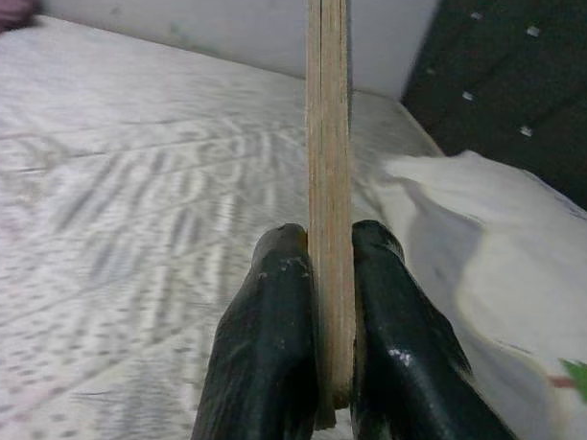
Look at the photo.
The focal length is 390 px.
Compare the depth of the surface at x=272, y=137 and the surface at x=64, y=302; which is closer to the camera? the surface at x=64, y=302
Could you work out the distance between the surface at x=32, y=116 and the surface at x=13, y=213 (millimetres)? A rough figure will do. about 304 mm
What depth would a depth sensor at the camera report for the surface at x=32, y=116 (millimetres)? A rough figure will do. about 724 mm
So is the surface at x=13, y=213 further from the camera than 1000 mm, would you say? no
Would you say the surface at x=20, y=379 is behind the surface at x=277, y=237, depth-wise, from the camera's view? yes
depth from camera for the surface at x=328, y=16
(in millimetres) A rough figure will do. about 90 mm
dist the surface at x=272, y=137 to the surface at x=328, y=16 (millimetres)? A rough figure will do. about 827 mm
